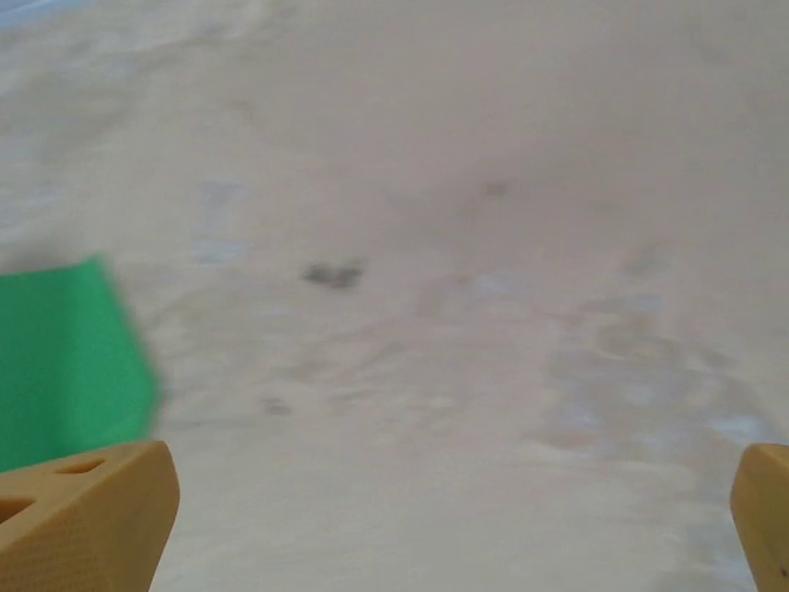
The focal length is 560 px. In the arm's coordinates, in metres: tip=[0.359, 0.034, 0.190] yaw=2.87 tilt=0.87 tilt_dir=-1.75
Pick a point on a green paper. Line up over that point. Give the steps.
Green paper: pixel (77, 376)
Going straight down, the gripper lands at: (496, 490)
Offset right in the image ≈ -0.221 m
Offset up in the image ≈ 0.055 m
Image right, in the arm's axes = (cos(yaw), sin(yaw)) = (cos(2.87), sin(2.87)) = (-0.963, 0.268)
Image up, in the arm's axes = (-sin(yaw), cos(yaw)) = (-0.268, -0.963)
Move = offset right × image right + offset up × image up = -0.221 × (-0.963, 0.268) + 0.055 × (-0.268, -0.963) = (0.198, -0.112) m
Goal = tip + move = (0.359, 0.034) + (0.198, -0.112) = (0.557, -0.078) m
Distance to move = √(0.198² + (-0.112)²) = 0.227 m
Lined up already (within 0.02 m)? 0.227 ≥ 0.02, so no
